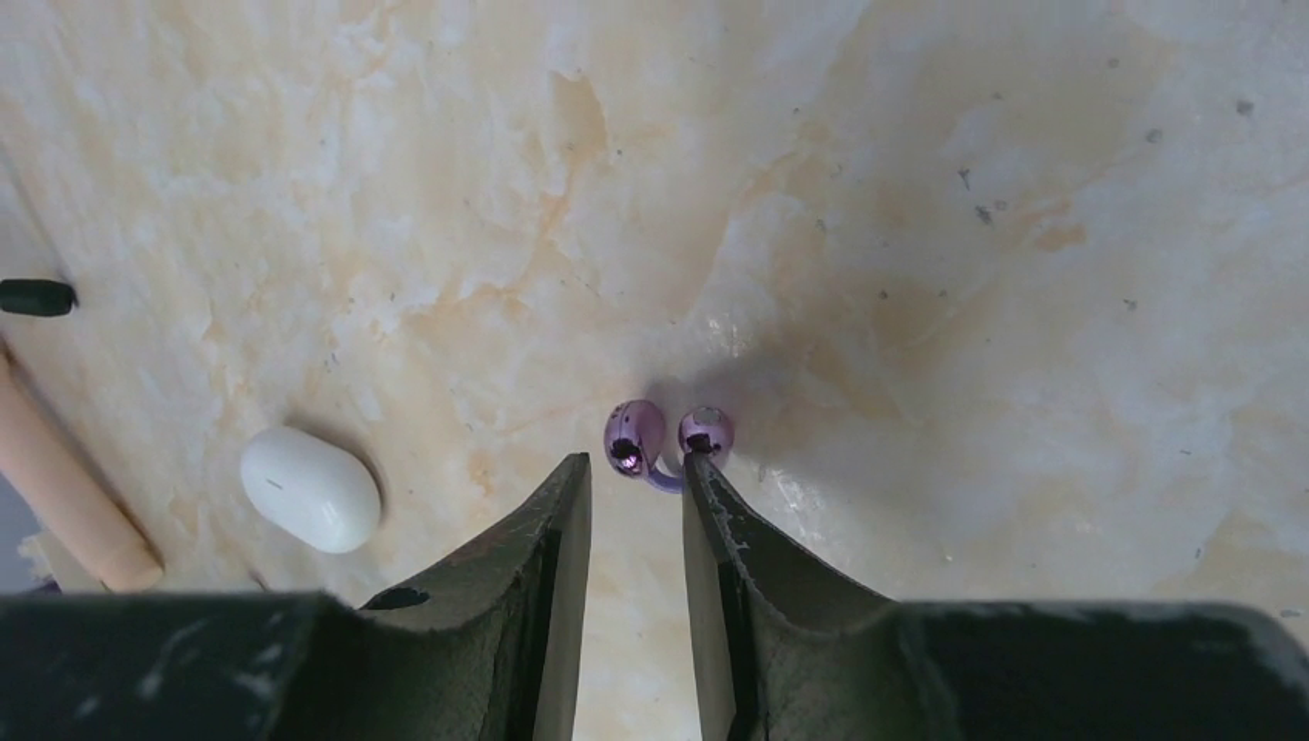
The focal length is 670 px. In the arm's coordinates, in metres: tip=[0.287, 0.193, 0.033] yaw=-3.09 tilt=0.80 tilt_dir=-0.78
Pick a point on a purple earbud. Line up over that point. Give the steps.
Purple earbud: at (633, 428)
Spot straight below the gripper: (646, 461)
Error right in the picture ≈ -0.005 m
Error up in the picture ≈ 0.006 m
Picture right, in the arm's axes = (cos(yaw), sin(yaw)) = (cos(-3.09), sin(-3.09)) = (-0.999, -0.052)
Picture up, in the arm's axes = (-sin(yaw), cos(yaw)) = (0.052, -0.999)
Move = error right × picture right + error up × picture up = -0.005 × (-0.999, -0.052) + 0.006 × (0.052, -0.999) = (0.005, -0.006) m
Goal = tip + move = (0.287, 0.193) + (0.005, -0.006) = (0.292, 0.187) m
Distance to move = √(0.005² + (-0.006)²) = 0.008 m
Already lined up (within 0.02 m)? 0.008 < 0.02, so yes
